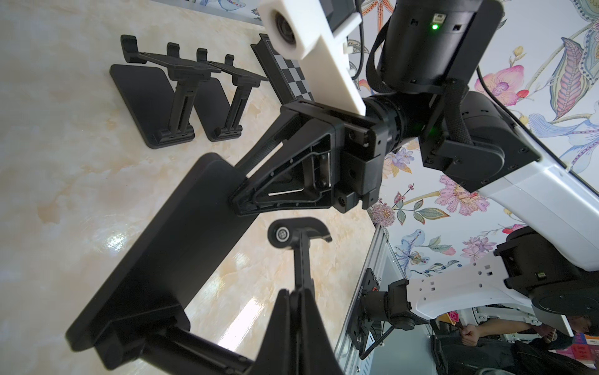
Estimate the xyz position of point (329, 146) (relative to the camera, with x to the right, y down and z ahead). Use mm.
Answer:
(23, -24, 146)

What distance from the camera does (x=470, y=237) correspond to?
66.8 centimetres

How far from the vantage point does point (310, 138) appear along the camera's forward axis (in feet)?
0.467

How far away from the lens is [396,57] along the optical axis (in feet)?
0.515

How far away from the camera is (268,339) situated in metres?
0.067

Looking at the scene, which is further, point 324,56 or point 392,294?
point 392,294

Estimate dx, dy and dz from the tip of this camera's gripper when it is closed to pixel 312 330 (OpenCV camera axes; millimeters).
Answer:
(5, -5, -26)

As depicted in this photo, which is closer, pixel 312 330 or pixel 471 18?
pixel 312 330

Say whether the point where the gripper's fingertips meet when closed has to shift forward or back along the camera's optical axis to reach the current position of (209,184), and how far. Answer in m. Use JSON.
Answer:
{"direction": "forward", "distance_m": 0.024}

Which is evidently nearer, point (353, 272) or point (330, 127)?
point (330, 127)

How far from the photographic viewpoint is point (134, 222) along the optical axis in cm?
25.5

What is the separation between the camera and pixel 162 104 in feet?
1.035

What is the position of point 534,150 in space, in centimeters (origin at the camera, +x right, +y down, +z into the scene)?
(19.7, -2.5, 17.3)

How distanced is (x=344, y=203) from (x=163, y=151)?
278 millimetres

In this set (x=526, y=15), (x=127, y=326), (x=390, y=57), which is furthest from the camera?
(x=526, y=15)

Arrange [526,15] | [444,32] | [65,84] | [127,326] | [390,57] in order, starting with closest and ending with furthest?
1. [127,326]
2. [444,32]
3. [390,57]
4. [65,84]
5. [526,15]

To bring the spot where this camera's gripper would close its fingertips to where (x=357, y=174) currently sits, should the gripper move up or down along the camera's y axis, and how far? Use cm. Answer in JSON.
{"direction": "up", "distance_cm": 5.6}

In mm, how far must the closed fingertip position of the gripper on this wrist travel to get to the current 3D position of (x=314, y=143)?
92

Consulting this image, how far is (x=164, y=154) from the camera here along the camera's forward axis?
0.305 metres

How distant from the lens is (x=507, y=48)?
0.481 metres

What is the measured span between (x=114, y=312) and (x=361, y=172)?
0.527ft

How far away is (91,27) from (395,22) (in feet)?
1.251

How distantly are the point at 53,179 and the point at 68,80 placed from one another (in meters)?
0.116

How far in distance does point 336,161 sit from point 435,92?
0.092 m

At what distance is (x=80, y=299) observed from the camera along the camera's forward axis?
0.206 meters

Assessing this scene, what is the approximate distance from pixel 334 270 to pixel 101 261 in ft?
1.431

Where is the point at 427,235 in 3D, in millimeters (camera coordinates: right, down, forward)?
(456, 171, 733)
